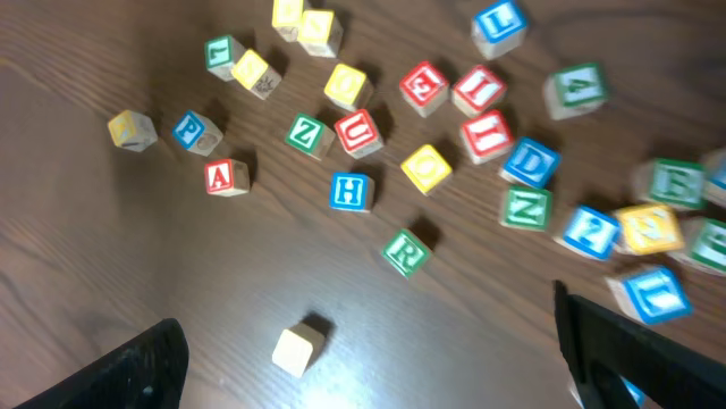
Query: For someone standing across from the camera and looking straight back at it, is the blue-faced cube at (533, 163) to the left or right of the wooden cube at (132, 130)?
Result: left
Query: Would a hand coming straight in from the left edge of the frame pass the wooden cube at (132, 130)'s horizontal position before reaching the blue-faced cube at (533, 163)'s?
Result: yes
